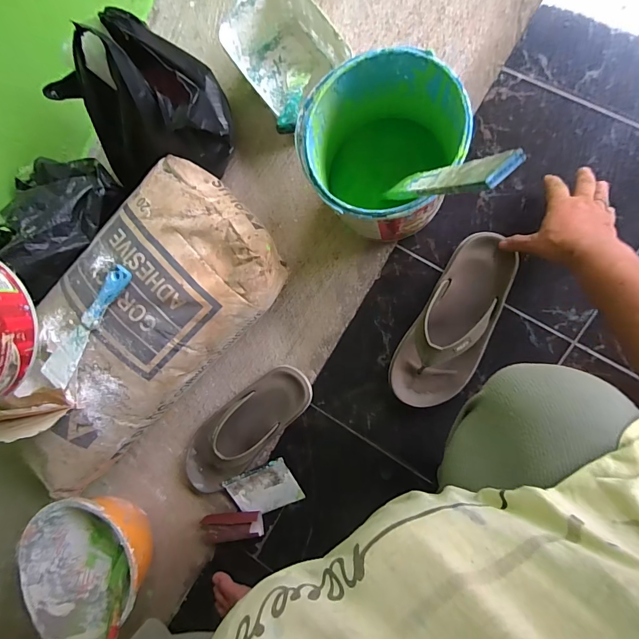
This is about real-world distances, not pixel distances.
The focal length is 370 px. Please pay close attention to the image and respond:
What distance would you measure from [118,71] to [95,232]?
220 mm

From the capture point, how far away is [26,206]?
54.7 cm

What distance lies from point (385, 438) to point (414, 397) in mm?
92

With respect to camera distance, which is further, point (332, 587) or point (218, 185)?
point (218, 185)

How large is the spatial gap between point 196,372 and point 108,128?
37.8cm

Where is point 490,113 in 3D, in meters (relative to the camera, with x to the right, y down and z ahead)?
(0.261, -0.317, 0.578)

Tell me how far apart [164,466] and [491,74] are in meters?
0.883

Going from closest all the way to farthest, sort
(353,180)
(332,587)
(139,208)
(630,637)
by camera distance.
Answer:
(630,637) → (332,587) → (139,208) → (353,180)

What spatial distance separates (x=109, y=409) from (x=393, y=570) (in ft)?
1.573

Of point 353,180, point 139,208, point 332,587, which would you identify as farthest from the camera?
point 353,180

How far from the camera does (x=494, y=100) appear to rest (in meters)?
0.577

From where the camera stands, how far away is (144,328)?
522mm

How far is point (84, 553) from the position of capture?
720 mm

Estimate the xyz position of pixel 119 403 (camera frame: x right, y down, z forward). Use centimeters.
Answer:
(-30.5, 12.9, 55.0)

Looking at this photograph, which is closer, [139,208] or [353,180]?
[139,208]

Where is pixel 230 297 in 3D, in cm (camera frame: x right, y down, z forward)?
(-12.9, -3.1, 52.2)

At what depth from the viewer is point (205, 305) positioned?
51.7cm

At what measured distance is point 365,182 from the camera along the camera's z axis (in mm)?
581

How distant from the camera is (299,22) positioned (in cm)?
62.5

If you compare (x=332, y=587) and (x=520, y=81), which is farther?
(x=520, y=81)

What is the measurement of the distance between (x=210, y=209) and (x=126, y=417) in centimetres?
34.7

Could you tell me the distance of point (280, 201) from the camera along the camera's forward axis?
2.109 ft

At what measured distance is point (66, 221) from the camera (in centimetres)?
54.1
